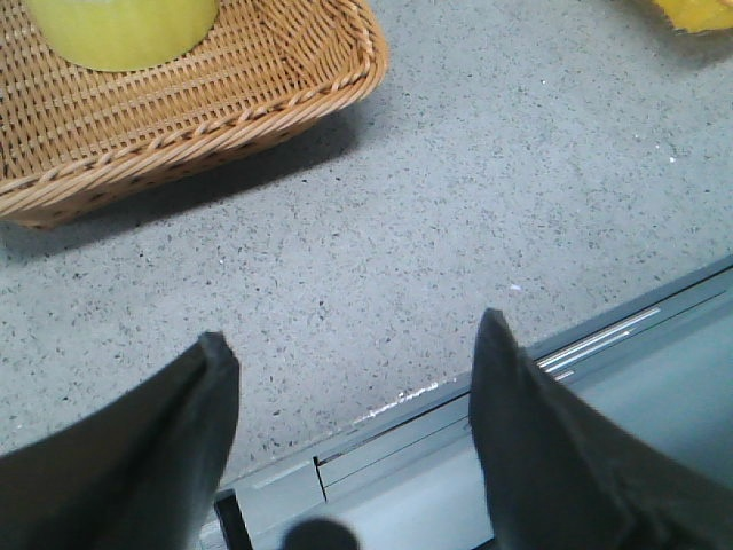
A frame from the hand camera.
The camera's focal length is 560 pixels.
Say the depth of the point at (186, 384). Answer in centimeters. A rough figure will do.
9
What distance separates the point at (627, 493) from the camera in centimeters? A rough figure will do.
7
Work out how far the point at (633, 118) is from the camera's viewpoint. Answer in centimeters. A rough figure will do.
36
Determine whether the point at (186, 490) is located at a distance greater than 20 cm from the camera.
No.
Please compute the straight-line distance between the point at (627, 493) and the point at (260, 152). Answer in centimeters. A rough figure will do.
30
